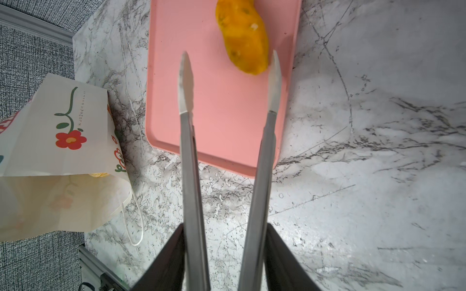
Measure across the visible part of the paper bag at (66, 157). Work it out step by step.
Actual size ~ 30.0 cm
Opposite edges: (66, 78), (66, 230)
Size in pixels = 230 - 78 = 152 px
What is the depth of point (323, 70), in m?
0.171
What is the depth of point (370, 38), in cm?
15.1
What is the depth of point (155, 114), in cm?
32.7
